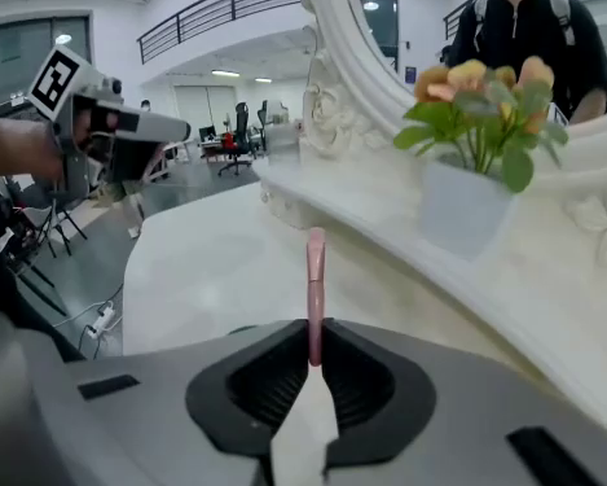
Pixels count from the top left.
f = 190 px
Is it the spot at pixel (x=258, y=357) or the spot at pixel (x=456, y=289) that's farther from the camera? spot at pixel (x=456, y=289)
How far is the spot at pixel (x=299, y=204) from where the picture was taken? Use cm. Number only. 32.0
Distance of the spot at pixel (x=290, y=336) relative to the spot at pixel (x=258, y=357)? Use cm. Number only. 2.3
